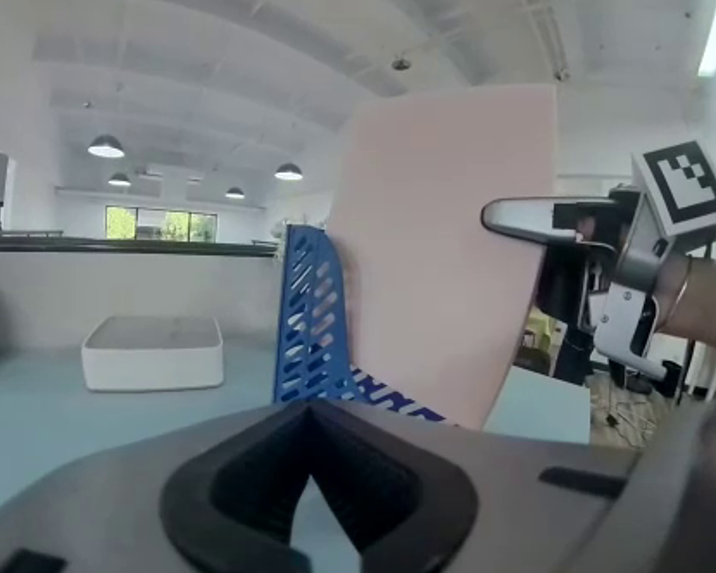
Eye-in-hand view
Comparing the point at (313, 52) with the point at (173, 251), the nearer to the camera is the point at (173, 251).
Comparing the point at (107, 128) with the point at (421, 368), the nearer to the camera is the point at (421, 368).
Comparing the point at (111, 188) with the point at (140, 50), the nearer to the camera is the point at (140, 50).
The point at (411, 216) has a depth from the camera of 0.26m.
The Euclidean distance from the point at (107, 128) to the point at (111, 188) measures 1.78m.
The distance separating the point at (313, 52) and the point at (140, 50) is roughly 2.26m.
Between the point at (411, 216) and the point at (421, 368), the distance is 0.14m.
